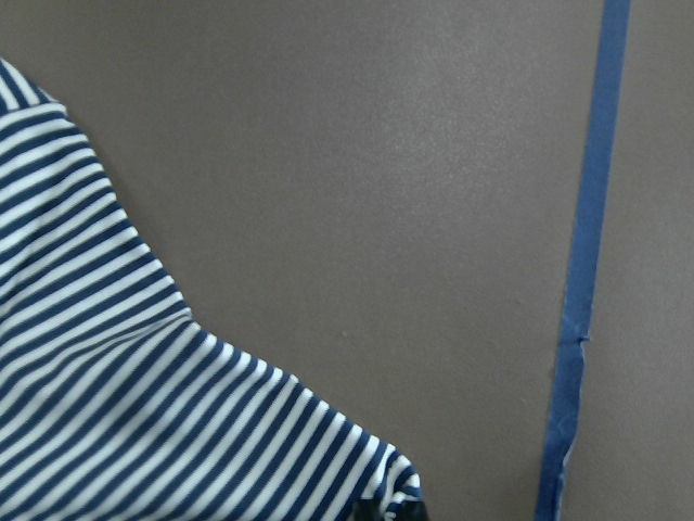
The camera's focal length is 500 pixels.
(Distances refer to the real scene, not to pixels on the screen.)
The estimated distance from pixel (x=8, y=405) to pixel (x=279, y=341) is 8 cm.
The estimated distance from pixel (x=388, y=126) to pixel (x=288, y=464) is 12 cm.
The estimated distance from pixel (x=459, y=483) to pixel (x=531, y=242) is 8 cm.
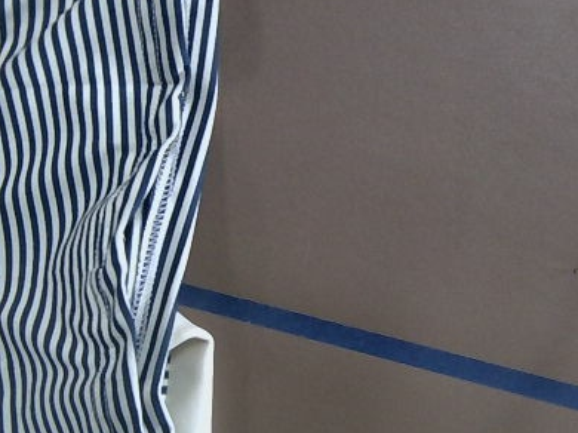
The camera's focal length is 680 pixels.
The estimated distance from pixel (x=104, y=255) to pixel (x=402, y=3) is 17 cm.
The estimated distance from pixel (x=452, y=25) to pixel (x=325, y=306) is 13 cm.
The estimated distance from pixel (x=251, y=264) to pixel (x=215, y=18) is 11 cm.
